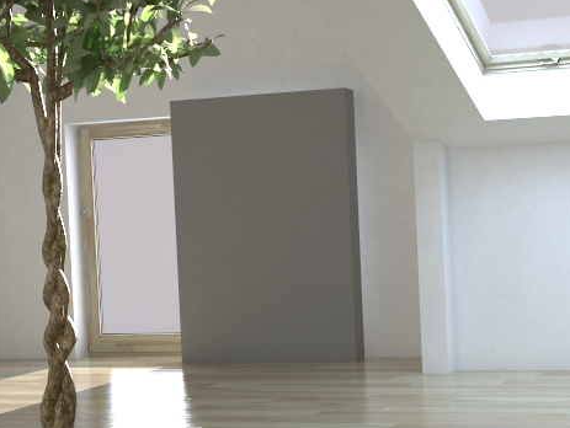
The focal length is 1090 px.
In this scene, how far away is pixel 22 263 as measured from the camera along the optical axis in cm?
1074

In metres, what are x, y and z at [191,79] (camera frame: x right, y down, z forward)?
(-0.80, -1.18, 9.96)

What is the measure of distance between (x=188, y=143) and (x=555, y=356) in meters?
3.71

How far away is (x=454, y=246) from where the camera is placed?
26.4ft

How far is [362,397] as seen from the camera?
699 centimetres

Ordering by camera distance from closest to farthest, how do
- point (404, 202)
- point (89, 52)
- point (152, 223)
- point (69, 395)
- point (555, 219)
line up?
point (89, 52)
point (69, 395)
point (555, 219)
point (404, 202)
point (152, 223)

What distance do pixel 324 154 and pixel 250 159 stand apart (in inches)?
26.3

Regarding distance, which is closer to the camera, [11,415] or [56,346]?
[56,346]

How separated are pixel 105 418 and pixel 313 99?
11.2 feet

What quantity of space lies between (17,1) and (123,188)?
8.73 metres

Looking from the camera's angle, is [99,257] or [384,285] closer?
[384,285]

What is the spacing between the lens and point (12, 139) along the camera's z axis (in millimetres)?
10778

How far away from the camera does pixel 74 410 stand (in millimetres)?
2035

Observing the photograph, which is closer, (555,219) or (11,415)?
(11,415)

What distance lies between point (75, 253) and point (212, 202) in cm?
174

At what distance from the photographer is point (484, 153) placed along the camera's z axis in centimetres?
793

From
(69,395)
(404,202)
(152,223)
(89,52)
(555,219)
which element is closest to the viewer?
(89,52)

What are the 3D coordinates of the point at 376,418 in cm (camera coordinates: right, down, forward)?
(51, 116, 618)

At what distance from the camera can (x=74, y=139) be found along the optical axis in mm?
10654

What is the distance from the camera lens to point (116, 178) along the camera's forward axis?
10.6 m

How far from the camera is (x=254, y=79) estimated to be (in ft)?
31.8

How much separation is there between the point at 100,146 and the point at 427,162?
381 cm

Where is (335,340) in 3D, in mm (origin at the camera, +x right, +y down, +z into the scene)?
(412, 1038, 9033)
